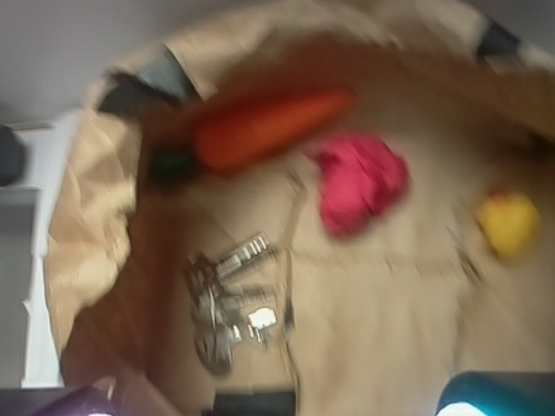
Query: If the yellow duck were in the middle of the frame, which direction, left or right, would the camera turn to put the orange toy carrot there instead?
Result: Left.
Query: If a laser pointer held at the yellow duck put its dot on the orange toy carrot, in which direction across the image was it shining, right or left?
Result: Left.
